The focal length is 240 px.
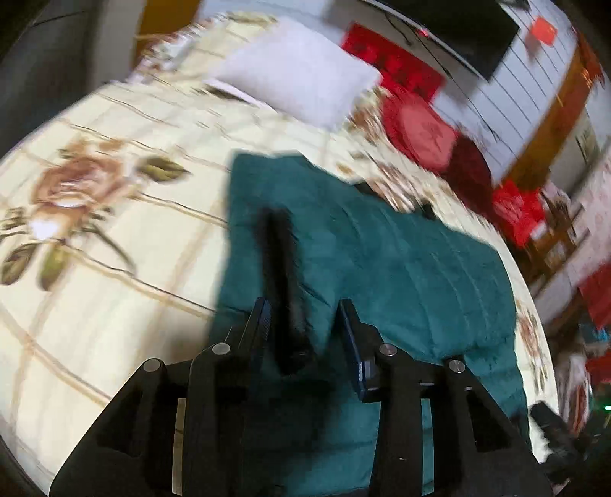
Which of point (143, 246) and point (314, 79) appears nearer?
point (143, 246)

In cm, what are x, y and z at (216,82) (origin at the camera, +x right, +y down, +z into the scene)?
(-22.8, -44.5, 47.6)

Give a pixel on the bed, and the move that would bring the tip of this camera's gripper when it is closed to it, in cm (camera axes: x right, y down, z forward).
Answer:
[115,268], offset (-16.2, -2.0, 2.6)

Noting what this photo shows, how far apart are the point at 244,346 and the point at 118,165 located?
12.00 inches

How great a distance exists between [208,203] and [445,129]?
42.85 inches

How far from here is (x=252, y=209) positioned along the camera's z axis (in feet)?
0.651

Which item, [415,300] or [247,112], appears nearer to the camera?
[415,300]

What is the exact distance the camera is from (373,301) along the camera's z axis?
16.8cm

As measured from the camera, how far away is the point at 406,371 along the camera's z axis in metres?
0.064

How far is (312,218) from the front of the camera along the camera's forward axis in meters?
0.196

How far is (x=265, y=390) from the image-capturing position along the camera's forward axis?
0.125m

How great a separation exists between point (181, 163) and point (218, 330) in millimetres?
233

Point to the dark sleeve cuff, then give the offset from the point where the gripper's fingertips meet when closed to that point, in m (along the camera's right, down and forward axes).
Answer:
(285, 291), offset (-0.011, -0.010, 0.012)

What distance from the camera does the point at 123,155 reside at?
0.238m

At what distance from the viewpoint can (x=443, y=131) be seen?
83.1cm

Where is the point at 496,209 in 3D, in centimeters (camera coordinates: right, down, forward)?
(112.7, -23.9, 101.1)

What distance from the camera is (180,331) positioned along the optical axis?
0.154m
